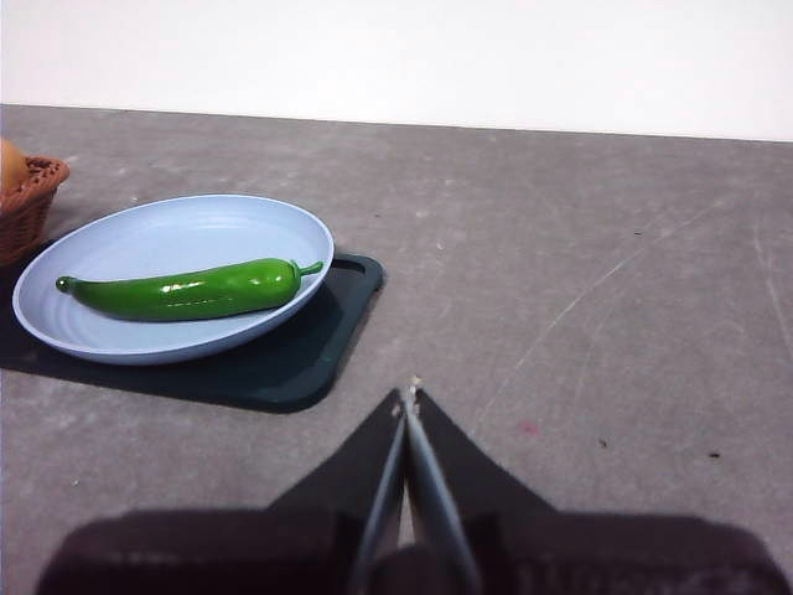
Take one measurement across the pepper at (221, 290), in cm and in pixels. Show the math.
True size ≈ 13.7 cm
Endpoints: (81, 303), (299, 283)
Size in pixels = √((299 - 81)² + (303 - 283)²) = 219 px
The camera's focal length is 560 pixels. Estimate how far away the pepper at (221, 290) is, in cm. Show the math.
Depth = focal length × true size / size in pixels = 560 × 13.7 / 219 = 35.0 cm
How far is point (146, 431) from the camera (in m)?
0.29
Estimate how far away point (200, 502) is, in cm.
25.2
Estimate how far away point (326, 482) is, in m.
0.09
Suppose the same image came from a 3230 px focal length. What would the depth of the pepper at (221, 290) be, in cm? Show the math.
Depth = focal length × true size / size in pixels = 3230 × 13.7 / 219 = 202.1 cm
